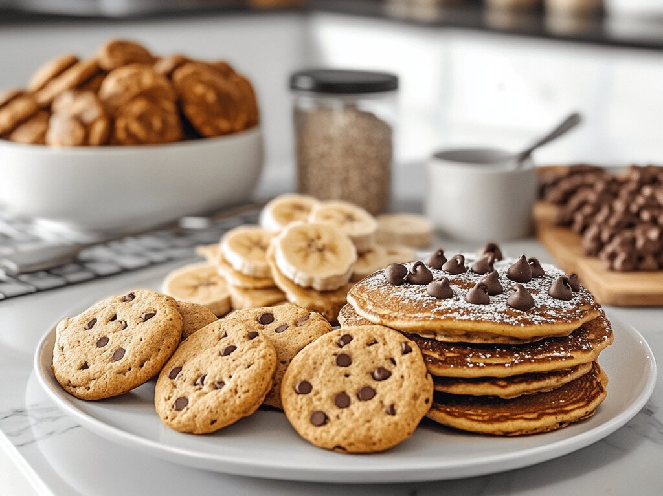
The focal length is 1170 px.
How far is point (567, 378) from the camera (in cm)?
52.1
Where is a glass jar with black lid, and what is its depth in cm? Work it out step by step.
Pixel: (344, 135)
Opposite edges: (337, 70), (354, 202)
Apparent span = √((354 − 337)² + (202 − 70)²) = 133 px
Physical span ≈ 10.1 cm
Depth = focal length × physical span ÷ apparent span = 1170 × 10.1 ÷ 133 = 88.8 cm
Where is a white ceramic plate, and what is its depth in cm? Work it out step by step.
Pixel: (392, 465)
Opposite edges: (57, 405), (642, 405)
Apparent span = 642 − 57 = 585 px
Physical span ≈ 25.0 cm
Depth = focal length × physical span ÷ apparent span = 1170 × 25.0 ÷ 585 = 50.0 cm
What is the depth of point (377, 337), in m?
0.53
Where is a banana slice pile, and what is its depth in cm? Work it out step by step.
Pixel: (299, 255)
Opposite edges: (168, 285), (428, 229)
Apparent span = √((428 − 168)² + (285 − 229)²) = 266 px
Physical span ≈ 15.7 cm
Depth = focal length × physical span ÷ apparent span = 1170 × 15.7 ÷ 266 = 69.1 cm
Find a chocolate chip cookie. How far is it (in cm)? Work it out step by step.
Pixel: (357, 389)
Opposite edges: (282, 401), (430, 377)
Apparent span = √((430 − 282)² + (401 − 377)²) = 150 px
Physical span ≈ 6.5 cm
Depth = focal length × physical span ÷ apparent span = 1170 × 6.5 ÷ 150 = 50.7 cm
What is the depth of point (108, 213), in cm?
81.3
